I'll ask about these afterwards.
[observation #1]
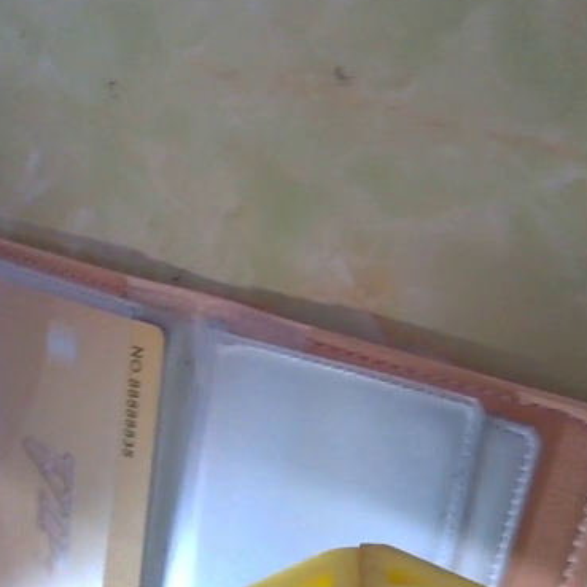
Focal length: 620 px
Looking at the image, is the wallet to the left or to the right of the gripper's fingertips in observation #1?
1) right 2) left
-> 2
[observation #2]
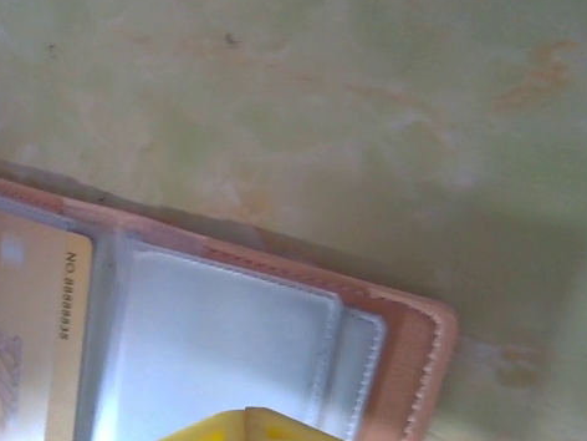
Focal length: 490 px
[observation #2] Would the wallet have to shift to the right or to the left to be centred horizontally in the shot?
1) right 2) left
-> 1
